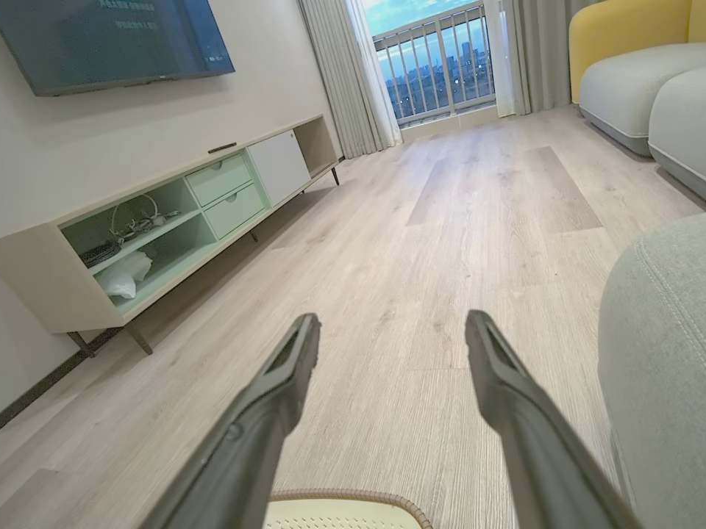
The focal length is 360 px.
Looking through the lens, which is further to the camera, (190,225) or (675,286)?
(190,225)

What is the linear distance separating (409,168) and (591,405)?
219.0cm

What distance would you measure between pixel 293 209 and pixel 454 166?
110.5 centimetres

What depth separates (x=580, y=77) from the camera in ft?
7.55

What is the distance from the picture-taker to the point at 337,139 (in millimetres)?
3746

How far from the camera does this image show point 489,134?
283.9 centimetres

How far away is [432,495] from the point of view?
56.4 cm

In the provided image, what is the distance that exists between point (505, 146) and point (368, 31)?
1912 millimetres

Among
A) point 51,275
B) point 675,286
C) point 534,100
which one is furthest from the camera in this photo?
point 534,100

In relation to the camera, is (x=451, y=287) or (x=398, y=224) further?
(x=398, y=224)

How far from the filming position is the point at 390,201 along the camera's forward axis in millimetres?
2036

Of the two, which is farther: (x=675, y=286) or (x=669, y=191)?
(x=669, y=191)

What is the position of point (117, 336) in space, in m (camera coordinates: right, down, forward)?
(-0.959, 0.294, 1.579)

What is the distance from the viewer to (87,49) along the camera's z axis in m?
1.49

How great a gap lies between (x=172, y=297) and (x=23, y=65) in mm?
998

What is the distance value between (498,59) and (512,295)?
10.009ft

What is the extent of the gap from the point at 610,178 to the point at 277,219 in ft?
6.11

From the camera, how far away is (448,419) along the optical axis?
2.219 ft

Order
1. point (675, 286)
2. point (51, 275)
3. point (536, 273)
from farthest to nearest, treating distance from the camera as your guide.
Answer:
1. point (51, 275)
2. point (536, 273)
3. point (675, 286)

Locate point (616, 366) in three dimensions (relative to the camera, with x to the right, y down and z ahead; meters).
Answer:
(0.275, 0.107, 0.354)

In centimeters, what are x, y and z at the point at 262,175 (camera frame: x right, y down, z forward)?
(-46.0, -45.7, 192.8)

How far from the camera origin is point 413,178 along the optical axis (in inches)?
90.30

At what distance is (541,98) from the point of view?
10.079 feet
